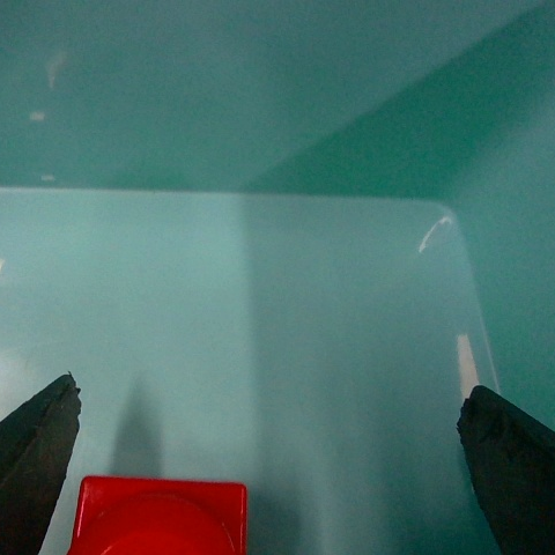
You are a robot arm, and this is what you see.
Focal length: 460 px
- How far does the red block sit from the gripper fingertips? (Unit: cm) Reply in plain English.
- 3 cm, roughly.
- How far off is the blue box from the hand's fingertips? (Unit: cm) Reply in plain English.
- 5 cm in a straight line.
